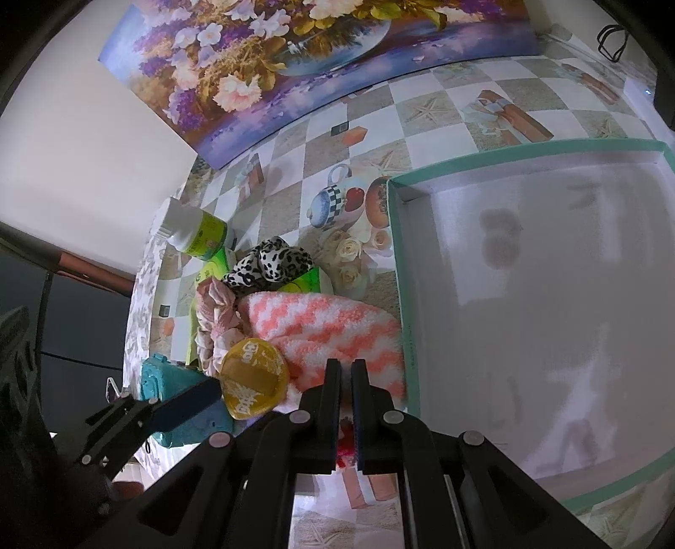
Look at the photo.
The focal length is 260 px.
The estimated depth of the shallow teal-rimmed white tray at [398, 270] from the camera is 154 mm.
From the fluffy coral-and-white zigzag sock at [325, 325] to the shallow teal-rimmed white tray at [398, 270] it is 56 mm.
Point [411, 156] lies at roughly 204 mm from the camera.
